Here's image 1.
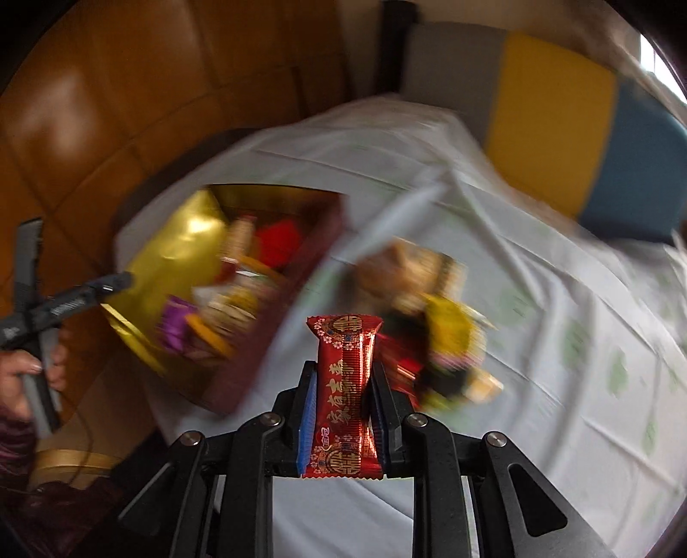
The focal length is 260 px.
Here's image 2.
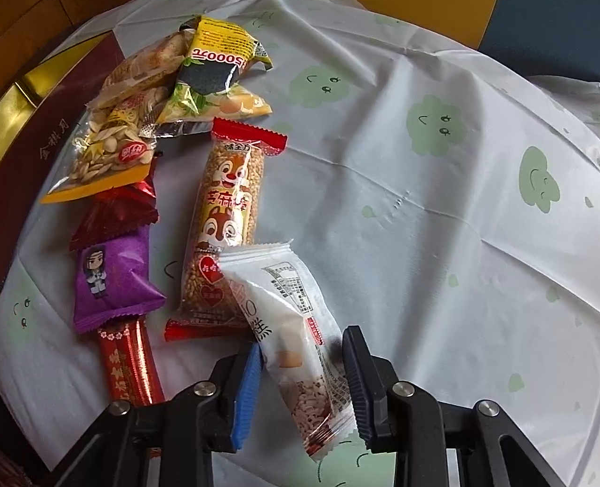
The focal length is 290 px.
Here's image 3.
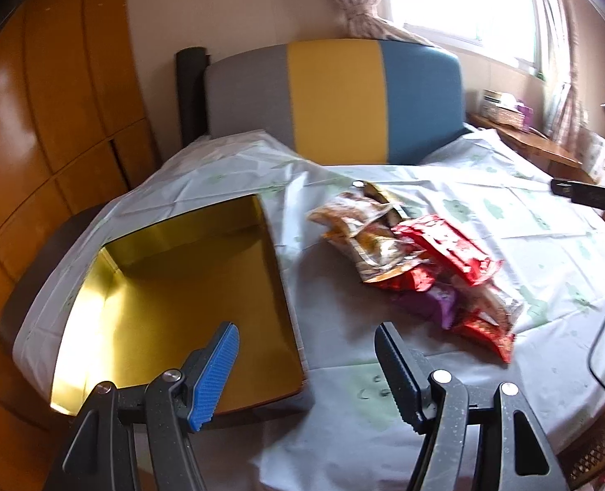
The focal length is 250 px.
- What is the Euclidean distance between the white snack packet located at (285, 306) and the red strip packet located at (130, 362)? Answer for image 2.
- 7.9 centimeters
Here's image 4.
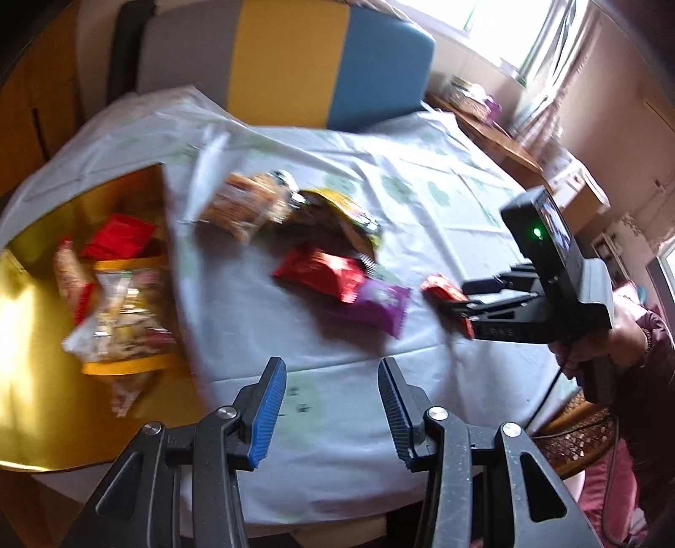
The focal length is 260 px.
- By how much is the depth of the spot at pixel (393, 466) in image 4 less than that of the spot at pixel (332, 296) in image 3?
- 9.0 centimeters
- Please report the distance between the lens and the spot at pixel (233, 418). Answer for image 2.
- 6.6 centimeters
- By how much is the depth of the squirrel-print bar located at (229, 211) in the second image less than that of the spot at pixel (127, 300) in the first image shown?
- 18.4 centimeters
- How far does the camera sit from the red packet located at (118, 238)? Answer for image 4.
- 18.9 centimeters
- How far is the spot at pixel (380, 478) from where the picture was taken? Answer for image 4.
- 16.2 centimeters
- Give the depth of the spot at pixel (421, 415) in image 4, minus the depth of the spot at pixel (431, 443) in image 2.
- 2.6 centimeters
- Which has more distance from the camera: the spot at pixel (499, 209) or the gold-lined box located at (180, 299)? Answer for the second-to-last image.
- the spot at pixel (499, 209)
